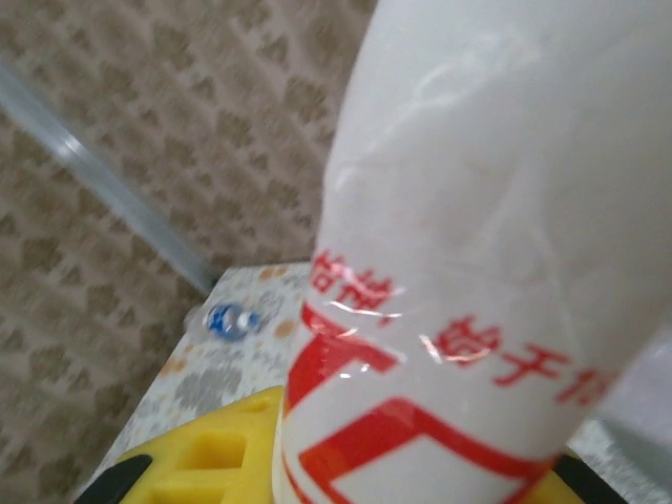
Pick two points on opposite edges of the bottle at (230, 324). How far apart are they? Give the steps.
True size ≈ 6.6 cm
Edges: (224, 338), (240, 304)
Size in pixels = √((240 − 224)² + (338 − 304)²) = 38 px
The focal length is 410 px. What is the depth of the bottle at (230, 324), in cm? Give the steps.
Depth = focal length × true size ÷ size in pixels = 410 × 6.6 ÷ 38 = 71.2 cm
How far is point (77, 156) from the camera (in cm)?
77.1
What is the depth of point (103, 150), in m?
0.78
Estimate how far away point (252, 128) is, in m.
0.62
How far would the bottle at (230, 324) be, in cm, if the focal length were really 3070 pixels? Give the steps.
Depth = focal length × true size ÷ size in pixels = 3070 × 6.6 ÷ 38 = 533.2 cm
